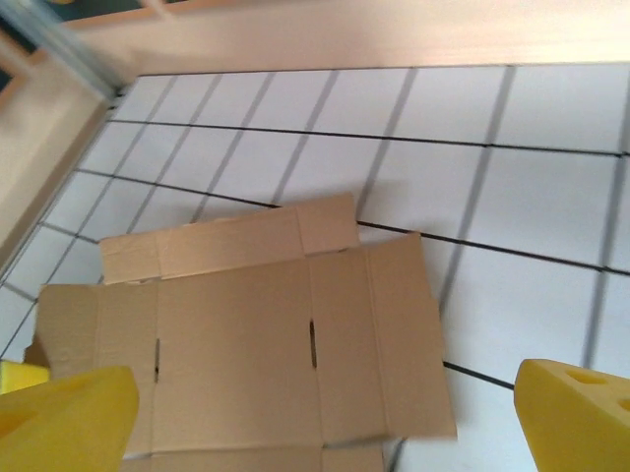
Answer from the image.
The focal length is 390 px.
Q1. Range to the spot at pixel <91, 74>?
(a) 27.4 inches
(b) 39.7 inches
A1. a

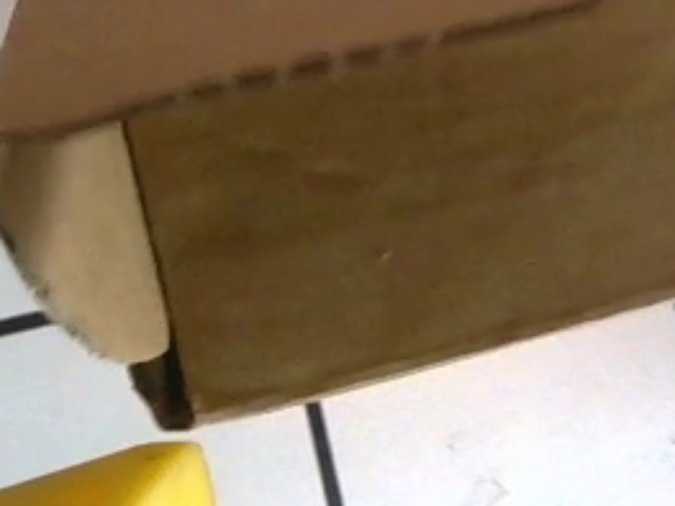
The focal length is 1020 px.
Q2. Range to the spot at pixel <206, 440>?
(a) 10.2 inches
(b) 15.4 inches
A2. a

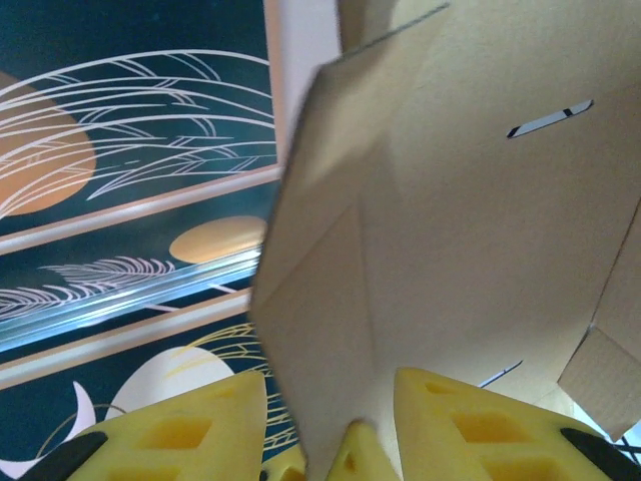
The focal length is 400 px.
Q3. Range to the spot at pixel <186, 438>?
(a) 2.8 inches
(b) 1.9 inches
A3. a

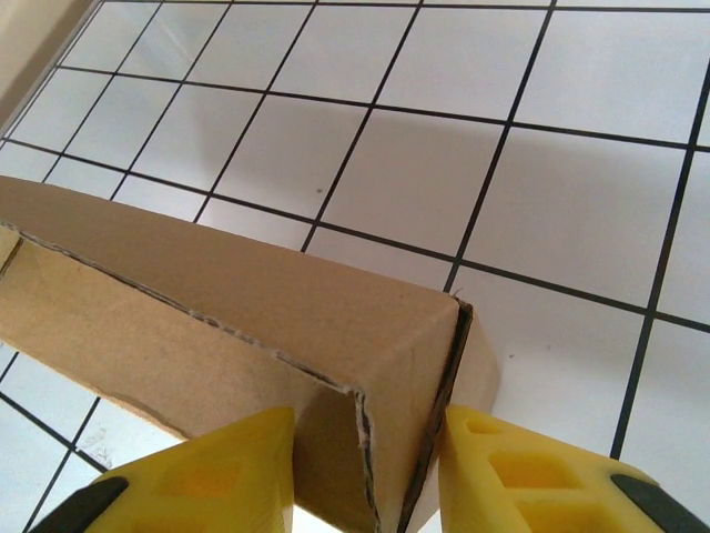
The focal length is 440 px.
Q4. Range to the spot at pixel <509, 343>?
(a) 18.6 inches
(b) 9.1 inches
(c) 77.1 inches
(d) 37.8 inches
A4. b

